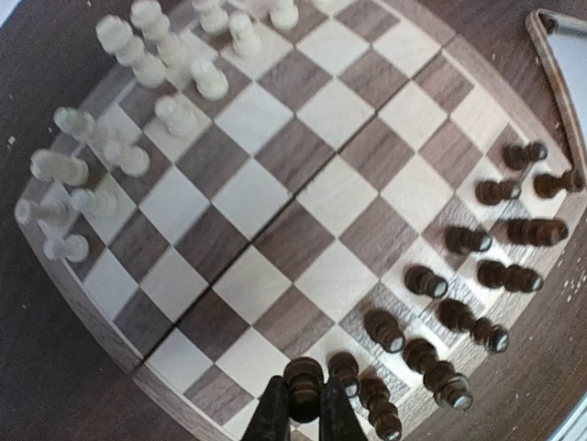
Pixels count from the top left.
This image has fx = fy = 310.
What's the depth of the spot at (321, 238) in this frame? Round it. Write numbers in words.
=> fifteen centimetres
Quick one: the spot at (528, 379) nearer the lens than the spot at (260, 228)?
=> no
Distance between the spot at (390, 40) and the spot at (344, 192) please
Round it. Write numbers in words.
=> nine centimetres
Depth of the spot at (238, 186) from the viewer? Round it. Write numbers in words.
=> fifteen centimetres
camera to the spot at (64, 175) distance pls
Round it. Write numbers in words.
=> thirteen centimetres
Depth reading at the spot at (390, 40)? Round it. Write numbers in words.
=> fifteen centimetres
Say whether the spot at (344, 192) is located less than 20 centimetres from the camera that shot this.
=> yes
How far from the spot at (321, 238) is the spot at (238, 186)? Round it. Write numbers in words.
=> five centimetres
